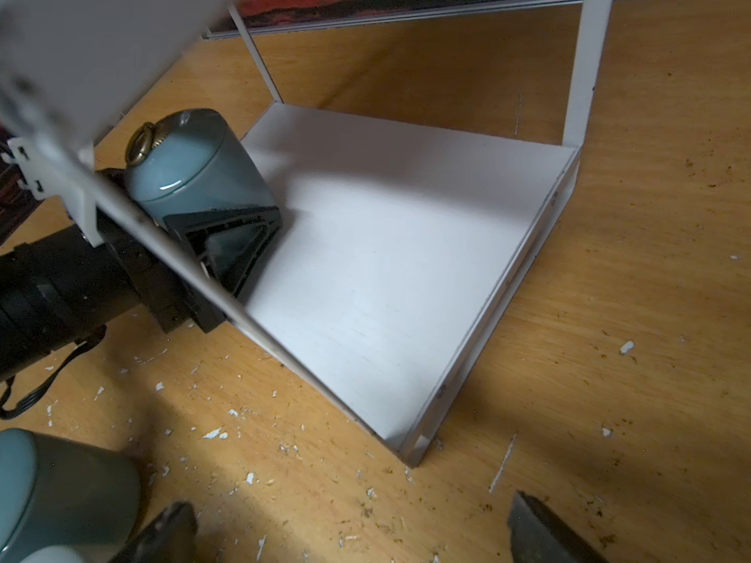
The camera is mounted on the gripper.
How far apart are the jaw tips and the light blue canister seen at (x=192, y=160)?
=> 199 mm
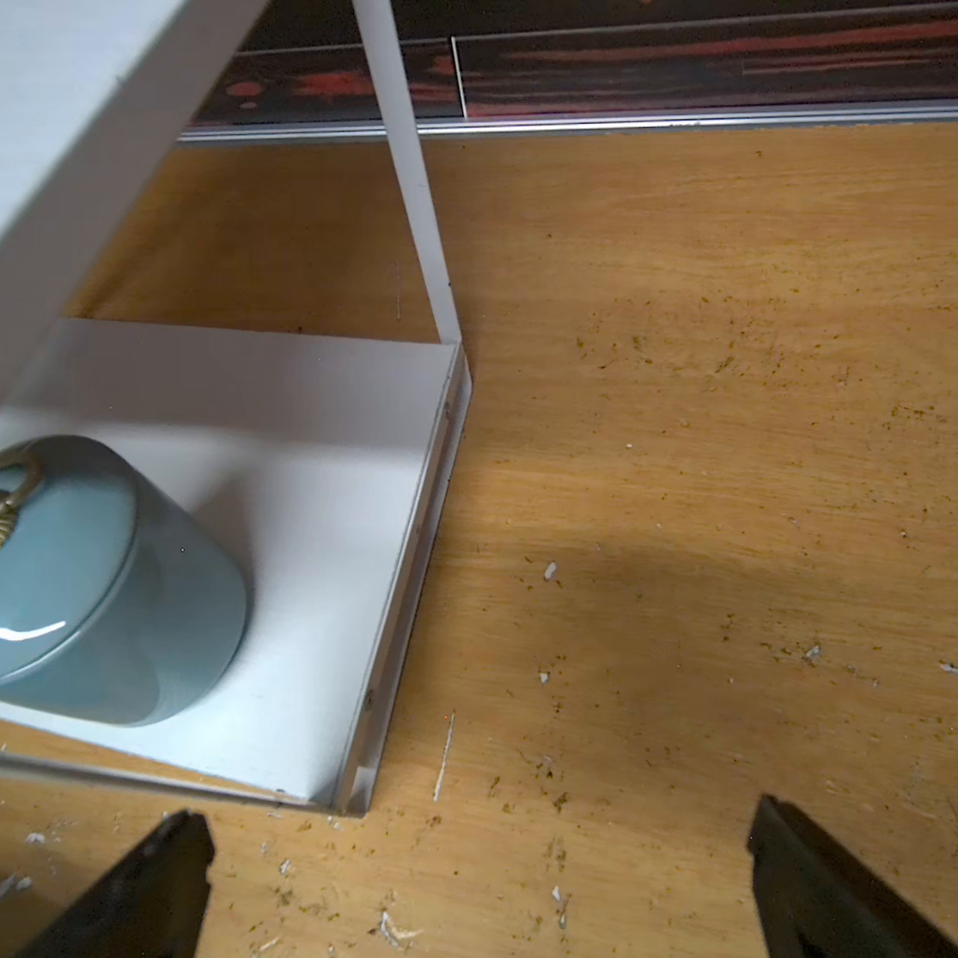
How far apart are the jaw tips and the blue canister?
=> 134 mm
